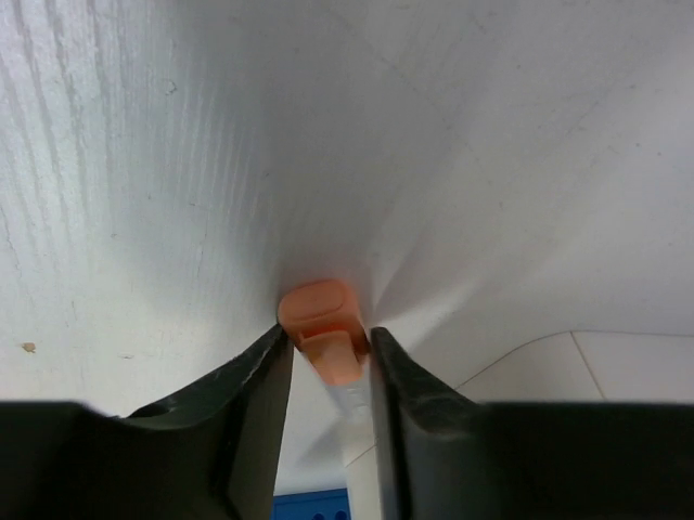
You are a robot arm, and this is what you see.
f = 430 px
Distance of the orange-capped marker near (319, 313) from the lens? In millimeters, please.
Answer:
124 millimeters
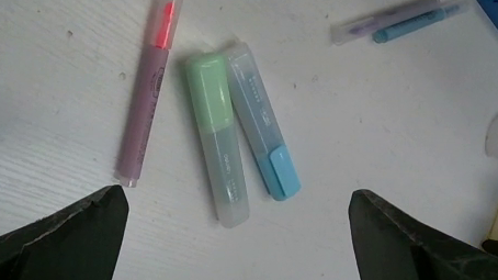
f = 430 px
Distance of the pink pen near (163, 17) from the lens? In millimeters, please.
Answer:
238 millimeters
